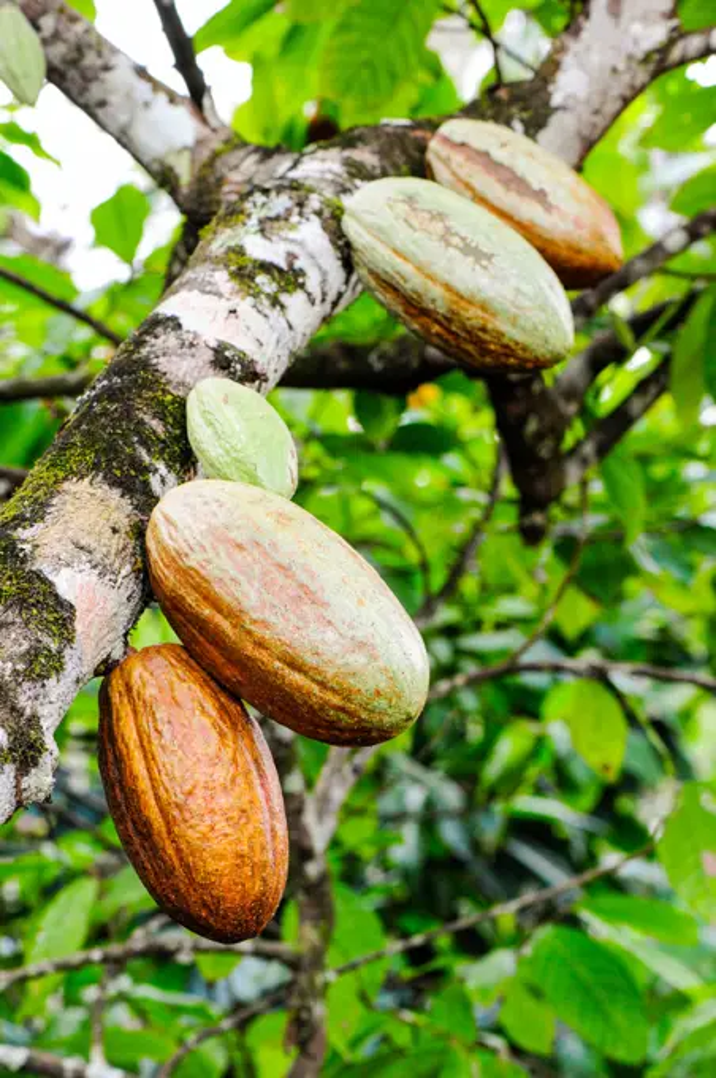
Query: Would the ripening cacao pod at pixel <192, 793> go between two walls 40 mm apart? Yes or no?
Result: no
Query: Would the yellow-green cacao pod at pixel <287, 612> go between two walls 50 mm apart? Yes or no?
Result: no
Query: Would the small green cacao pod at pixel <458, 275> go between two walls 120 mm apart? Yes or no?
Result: yes
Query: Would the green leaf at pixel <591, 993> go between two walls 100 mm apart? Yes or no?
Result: yes
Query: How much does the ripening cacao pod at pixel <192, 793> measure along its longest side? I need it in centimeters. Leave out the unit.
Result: 15.9
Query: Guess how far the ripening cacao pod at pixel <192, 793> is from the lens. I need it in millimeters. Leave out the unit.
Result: 758
